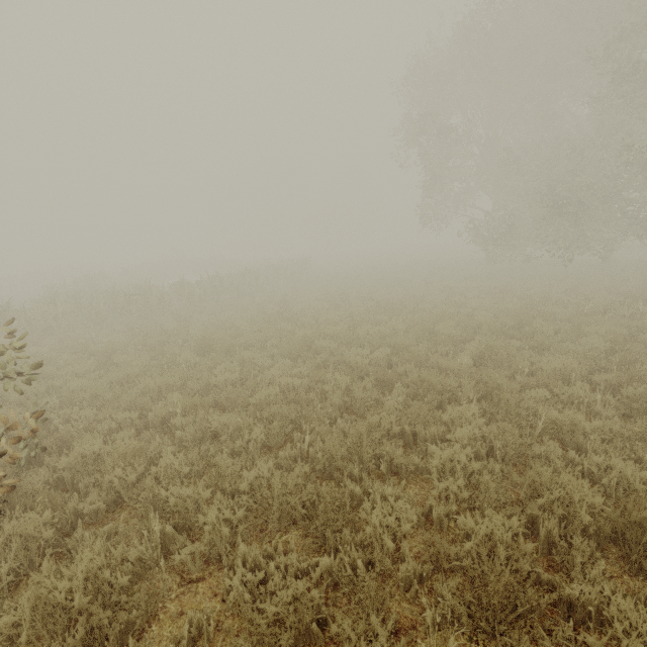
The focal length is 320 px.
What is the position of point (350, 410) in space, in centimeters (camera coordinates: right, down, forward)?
(54, 176, 652)

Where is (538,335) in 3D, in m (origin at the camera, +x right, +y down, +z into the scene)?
(5.54, 0.30, 8.34)

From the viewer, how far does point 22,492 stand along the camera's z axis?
429cm

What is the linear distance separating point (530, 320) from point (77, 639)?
11.1 m

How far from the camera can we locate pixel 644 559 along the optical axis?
3.13m

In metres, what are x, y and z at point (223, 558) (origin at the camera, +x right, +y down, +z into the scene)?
(-0.99, 2.33, 3.21)

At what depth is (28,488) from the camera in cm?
438

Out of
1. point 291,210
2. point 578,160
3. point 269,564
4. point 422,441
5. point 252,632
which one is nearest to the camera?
point 252,632

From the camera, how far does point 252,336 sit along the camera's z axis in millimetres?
10711

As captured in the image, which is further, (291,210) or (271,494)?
(291,210)

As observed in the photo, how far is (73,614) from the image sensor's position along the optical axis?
282 centimetres

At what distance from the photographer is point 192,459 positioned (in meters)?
4.82

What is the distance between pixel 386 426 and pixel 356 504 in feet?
3.67

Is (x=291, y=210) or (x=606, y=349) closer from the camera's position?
(x=606, y=349)

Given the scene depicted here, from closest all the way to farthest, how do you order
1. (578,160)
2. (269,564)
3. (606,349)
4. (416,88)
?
(269,564), (606,349), (578,160), (416,88)

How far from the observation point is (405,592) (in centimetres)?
315

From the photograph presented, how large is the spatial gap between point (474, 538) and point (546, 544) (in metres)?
0.91

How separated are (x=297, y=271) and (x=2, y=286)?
29.1 metres

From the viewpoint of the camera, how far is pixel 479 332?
9547mm

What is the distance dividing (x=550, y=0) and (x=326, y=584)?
2516 centimetres
